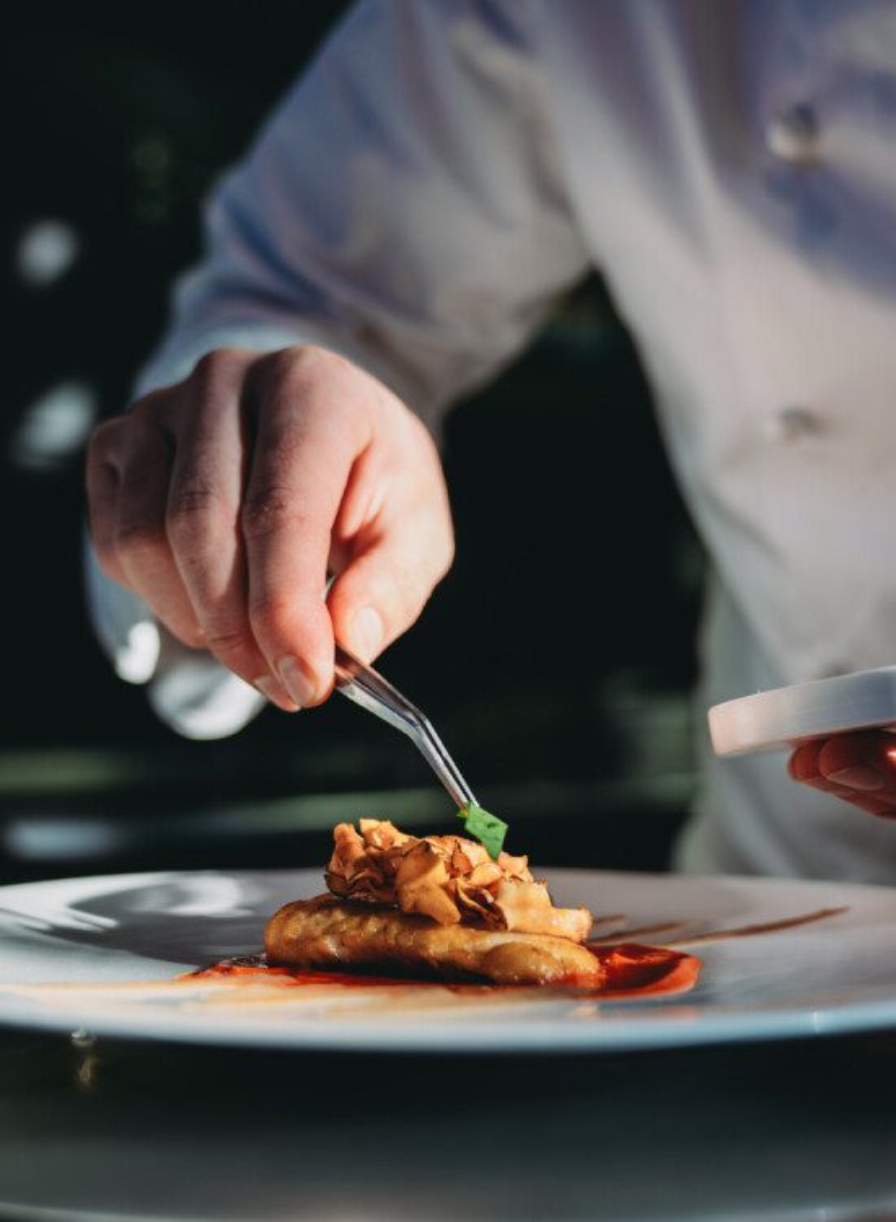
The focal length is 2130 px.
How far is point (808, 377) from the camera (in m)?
0.799
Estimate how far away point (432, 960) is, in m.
0.539
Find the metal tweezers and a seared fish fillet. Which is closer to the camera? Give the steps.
Metal tweezers: at (401, 719), depth ~ 59.9 cm
Seared fish fillet: at (417, 944), depth ~ 54.3 cm
Comparison: 54.3 < 59.9
Closer to the camera: seared fish fillet
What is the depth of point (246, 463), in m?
0.638
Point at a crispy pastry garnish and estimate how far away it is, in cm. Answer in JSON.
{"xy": [447, 882], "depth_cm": 55.7}
